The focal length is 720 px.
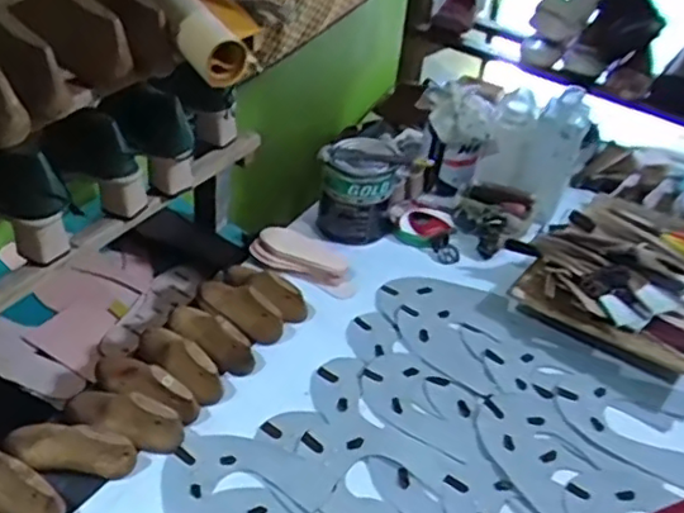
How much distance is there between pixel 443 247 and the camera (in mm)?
1122

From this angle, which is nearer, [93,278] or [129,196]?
[129,196]

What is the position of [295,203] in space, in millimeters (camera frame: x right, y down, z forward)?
(-111, -126, 1707)

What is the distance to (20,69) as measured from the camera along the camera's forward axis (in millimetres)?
687

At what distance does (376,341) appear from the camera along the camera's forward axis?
0.94 metres

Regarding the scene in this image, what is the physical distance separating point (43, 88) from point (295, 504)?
1.614ft

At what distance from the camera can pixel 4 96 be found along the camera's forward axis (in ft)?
2.09

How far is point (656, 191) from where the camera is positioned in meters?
1.47

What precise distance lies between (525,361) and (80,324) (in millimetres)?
662

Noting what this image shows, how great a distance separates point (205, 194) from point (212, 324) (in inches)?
17.86

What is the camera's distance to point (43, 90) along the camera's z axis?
2.272 ft

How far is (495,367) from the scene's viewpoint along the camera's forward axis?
92.6cm

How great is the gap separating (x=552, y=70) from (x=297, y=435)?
971 millimetres

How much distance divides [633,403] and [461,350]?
0.711 ft

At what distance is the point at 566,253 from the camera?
3.314ft

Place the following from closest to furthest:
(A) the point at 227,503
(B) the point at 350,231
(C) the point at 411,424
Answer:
(A) the point at 227,503 → (C) the point at 411,424 → (B) the point at 350,231

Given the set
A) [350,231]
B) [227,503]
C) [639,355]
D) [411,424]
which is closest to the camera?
[227,503]

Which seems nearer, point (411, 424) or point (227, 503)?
point (227, 503)

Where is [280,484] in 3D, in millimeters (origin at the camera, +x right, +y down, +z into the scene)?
(-65, 242, 758)

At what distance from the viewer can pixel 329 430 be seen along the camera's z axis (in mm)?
820

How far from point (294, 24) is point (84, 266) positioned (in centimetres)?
87.6

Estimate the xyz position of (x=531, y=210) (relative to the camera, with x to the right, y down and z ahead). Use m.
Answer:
(0.301, -0.072, 1.164)

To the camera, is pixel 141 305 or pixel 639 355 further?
pixel 141 305
